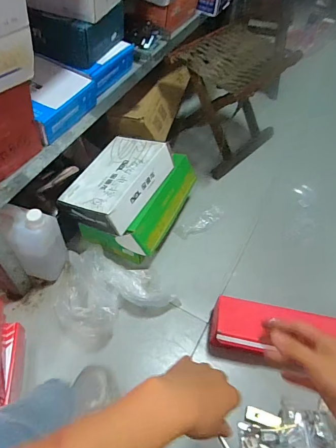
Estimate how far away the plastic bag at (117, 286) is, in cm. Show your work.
Edge pixels: (59, 322), (149, 273)
True size ≈ 23.3 cm
Size in pixels = sqrt((149 - 59)^2 + (322 - 273)^2) = 102 px
Focal length ≈ 350 px
Distance from the camera = focal length * true size / size in pixels = 350 * 23.3 / 102 = 80.0 cm
